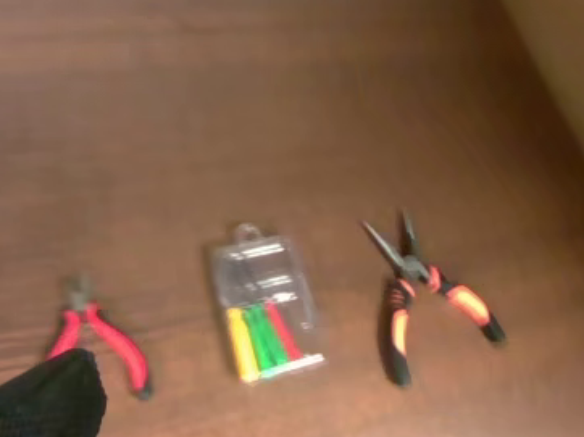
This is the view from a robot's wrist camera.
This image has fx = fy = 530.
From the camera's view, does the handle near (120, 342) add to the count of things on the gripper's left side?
Yes.

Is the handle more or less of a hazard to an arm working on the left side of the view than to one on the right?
More.

